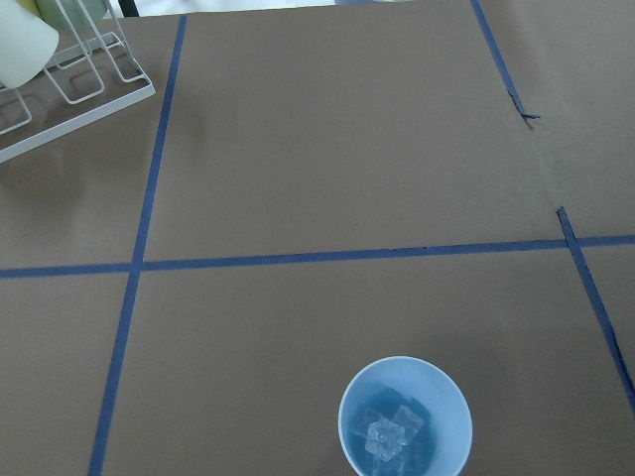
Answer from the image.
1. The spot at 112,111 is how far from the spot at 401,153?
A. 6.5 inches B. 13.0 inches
B
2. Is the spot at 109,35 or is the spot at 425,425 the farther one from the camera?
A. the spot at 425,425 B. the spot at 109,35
B
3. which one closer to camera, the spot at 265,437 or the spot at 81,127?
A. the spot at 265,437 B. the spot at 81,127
A
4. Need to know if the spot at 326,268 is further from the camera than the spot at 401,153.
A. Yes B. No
B
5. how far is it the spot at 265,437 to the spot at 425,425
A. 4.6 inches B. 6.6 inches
A
